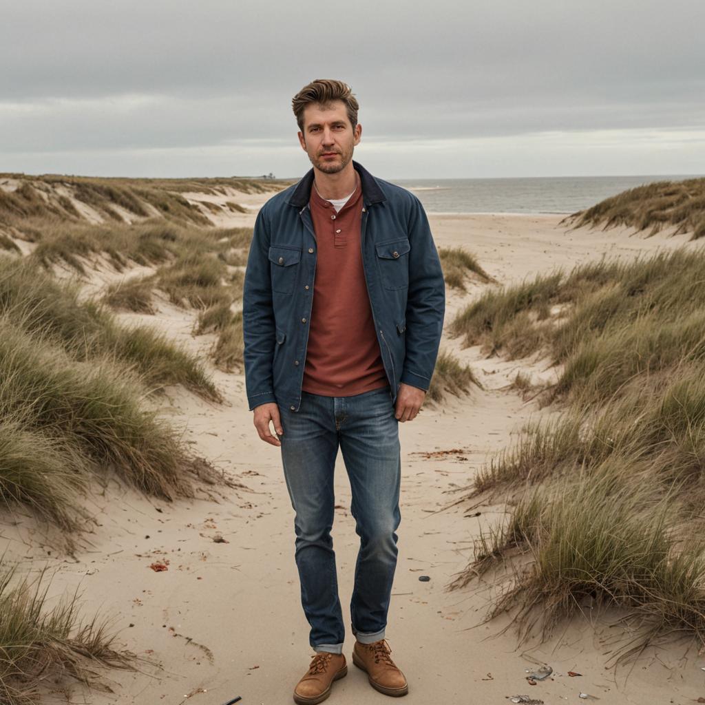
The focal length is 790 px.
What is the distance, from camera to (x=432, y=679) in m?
3.05

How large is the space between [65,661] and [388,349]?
160 cm

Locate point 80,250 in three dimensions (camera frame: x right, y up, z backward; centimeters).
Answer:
(-522, 196, -1516)

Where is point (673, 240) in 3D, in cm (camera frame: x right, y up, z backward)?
(855, 298, -2103)

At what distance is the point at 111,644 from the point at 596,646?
1.90m

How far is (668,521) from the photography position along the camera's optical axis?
3.46 meters

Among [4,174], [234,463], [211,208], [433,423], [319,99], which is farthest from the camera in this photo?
[211,208]

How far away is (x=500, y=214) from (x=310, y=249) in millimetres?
50871

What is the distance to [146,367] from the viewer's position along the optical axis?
704 centimetres

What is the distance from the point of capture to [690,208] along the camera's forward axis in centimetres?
2236

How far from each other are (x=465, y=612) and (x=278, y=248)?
1.84 metres

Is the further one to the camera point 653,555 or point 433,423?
point 433,423

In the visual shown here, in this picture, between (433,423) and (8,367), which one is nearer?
(8,367)

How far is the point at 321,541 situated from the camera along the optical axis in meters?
2.96

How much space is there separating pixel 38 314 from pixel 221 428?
5.97ft

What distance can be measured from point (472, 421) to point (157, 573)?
12.9 ft

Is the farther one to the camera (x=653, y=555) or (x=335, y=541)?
(x=335, y=541)

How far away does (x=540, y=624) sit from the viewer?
3217mm

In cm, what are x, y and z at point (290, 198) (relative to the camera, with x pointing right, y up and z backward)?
(-23, 57, -293)

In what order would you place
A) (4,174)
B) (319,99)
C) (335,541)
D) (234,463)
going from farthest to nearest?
(4,174) → (234,463) → (335,541) → (319,99)

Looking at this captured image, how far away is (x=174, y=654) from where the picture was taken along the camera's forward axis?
323cm

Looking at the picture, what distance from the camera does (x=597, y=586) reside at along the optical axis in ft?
10.3

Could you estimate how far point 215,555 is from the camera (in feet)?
14.0
